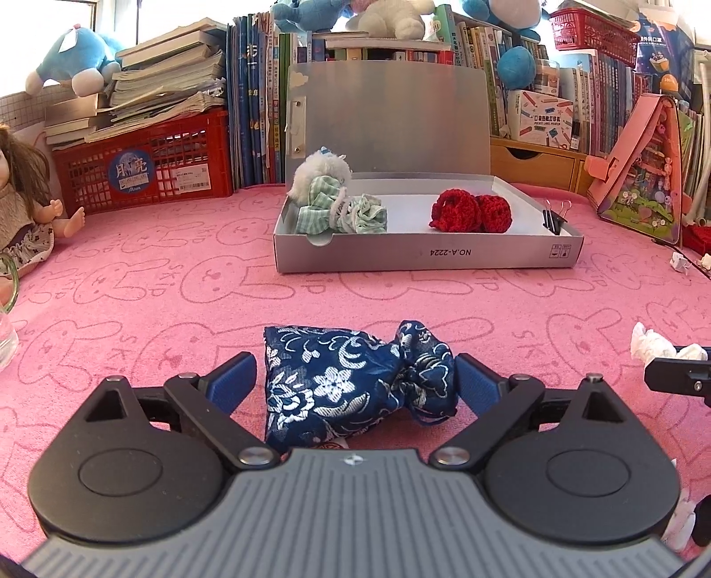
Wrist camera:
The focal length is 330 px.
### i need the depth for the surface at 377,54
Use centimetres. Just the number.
45.2

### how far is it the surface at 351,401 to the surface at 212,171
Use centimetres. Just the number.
46.7

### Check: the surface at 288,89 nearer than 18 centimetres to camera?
no

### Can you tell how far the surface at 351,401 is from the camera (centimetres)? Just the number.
11.9

